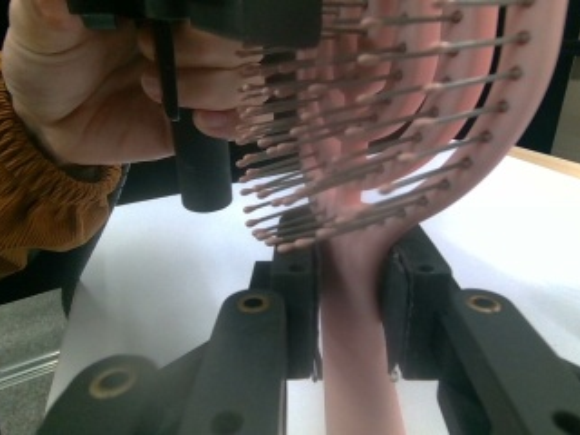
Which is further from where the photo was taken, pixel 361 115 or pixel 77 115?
pixel 77 115

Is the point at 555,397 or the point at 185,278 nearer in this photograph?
the point at 555,397

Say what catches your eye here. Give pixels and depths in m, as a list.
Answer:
- handle [359,307]: 0.084 m

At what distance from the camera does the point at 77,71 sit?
0.159 meters

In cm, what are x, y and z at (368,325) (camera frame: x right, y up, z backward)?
(1.7, -2.3, -8.4)

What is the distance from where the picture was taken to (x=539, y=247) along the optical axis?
0.302 m

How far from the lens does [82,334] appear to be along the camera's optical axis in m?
0.284

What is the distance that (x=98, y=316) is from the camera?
301 mm

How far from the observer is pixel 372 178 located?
7.8 centimetres

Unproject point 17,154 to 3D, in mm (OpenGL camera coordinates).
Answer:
(-134, 31, -199)

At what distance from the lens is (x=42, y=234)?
0.717 feet

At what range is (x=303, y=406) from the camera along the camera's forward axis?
0.668ft

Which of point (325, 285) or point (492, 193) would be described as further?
point (492, 193)

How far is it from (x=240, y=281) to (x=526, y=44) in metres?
0.276

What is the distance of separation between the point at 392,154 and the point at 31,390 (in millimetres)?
1323

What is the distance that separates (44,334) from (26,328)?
0.089m

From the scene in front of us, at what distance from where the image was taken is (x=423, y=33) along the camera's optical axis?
0.064m
